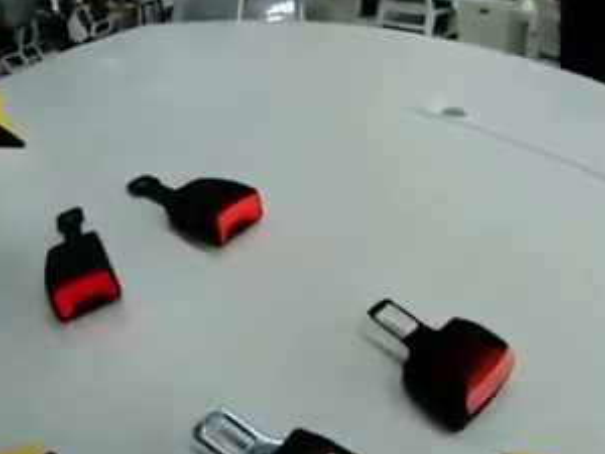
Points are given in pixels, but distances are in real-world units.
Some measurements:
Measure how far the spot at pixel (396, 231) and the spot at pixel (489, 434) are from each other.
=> 17.9 centimeters
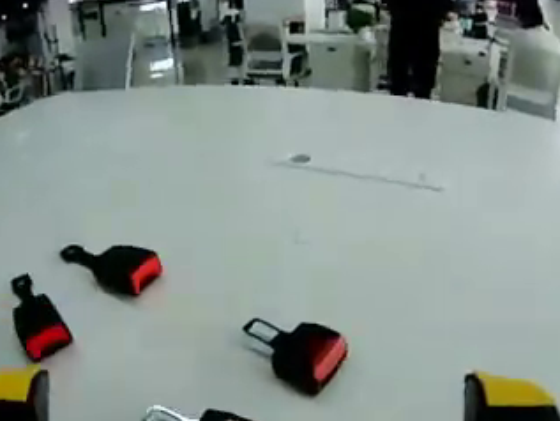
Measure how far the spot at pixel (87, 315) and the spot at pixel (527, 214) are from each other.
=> 62.7 centimeters
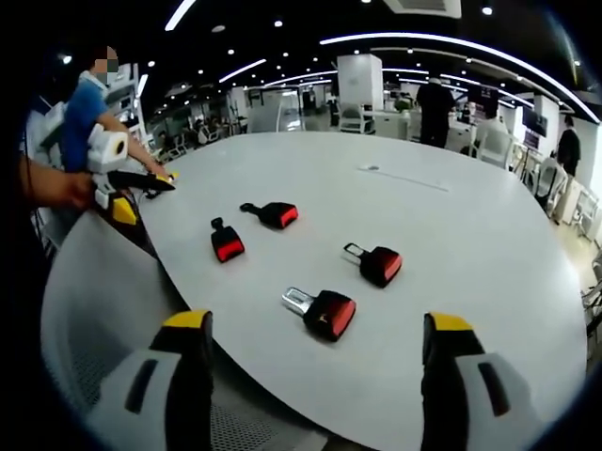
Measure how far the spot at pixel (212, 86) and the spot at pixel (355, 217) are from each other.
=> 721.2 centimeters
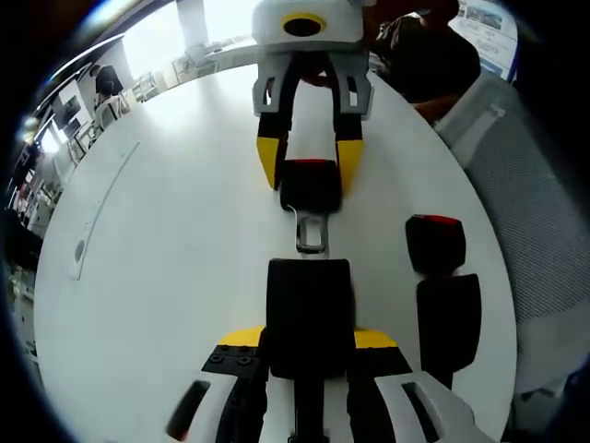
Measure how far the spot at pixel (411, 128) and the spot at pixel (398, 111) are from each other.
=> 6.0 centimeters
